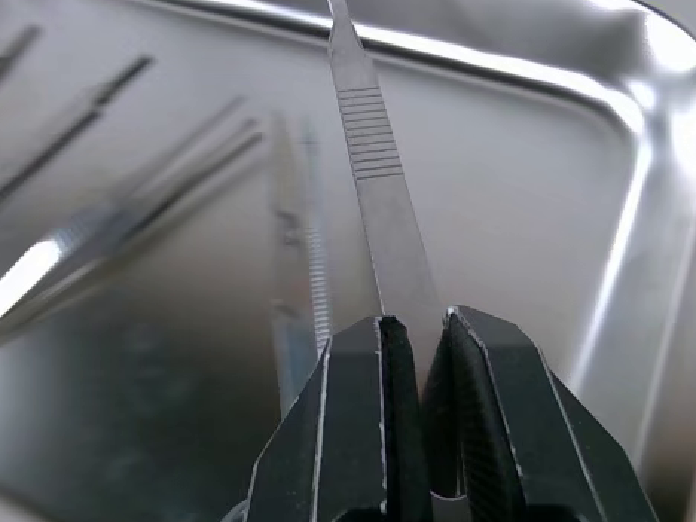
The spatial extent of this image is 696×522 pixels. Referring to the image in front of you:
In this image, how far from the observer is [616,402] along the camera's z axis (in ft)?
0.394

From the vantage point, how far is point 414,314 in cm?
9.7

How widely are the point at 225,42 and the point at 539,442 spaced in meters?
0.189

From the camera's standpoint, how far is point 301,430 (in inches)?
2.60

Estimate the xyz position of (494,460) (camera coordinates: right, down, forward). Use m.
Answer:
(0.016, 0.022, 0.063)

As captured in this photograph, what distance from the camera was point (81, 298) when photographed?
16.2 cm

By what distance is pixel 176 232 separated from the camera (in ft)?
0.558

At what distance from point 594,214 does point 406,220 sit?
0.073 metres

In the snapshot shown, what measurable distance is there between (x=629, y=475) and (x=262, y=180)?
13.7cm

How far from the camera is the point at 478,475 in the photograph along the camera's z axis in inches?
2.71

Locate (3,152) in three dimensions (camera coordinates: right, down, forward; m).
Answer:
(-0.115, -0.036, 0.199)

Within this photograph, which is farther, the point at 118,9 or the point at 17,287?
the point at 118,9

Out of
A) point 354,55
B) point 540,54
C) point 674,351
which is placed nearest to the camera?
point 674,351

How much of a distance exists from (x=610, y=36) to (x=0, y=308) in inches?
7.24

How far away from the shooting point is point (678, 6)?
15.6 cm

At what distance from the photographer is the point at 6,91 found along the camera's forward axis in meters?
0.216

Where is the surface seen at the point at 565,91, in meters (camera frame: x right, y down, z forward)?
(0.064, -0.049, 0.172)

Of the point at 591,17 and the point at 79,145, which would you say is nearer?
the point at 591,17

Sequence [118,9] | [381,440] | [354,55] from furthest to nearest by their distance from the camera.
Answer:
[118,9], [354,55], [381,440]

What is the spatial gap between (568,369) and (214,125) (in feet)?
0.428

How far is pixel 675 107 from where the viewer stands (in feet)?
0.518

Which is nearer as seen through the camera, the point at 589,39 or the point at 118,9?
the point at 589,39

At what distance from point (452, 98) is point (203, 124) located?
80 mm
